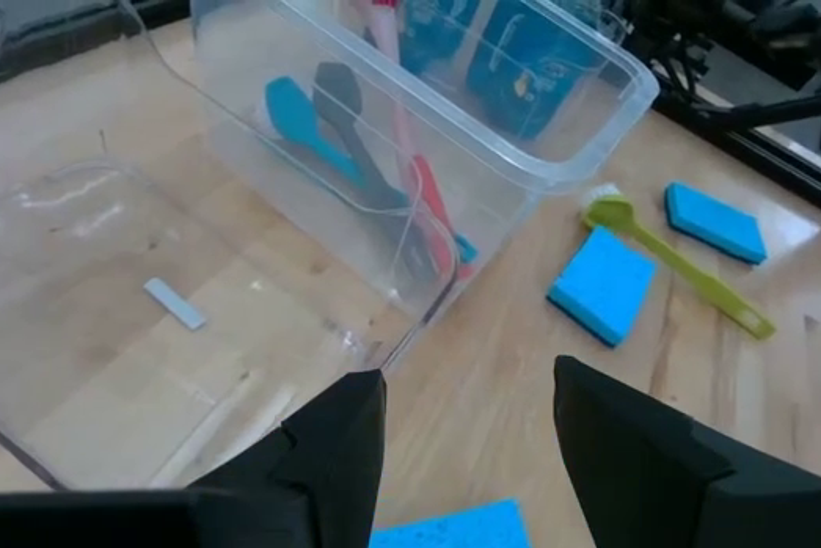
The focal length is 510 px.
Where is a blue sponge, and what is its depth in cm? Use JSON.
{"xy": [704, 219], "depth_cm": 50.2}
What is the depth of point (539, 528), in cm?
27.0
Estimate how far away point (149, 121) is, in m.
0.36
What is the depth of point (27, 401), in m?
0.23
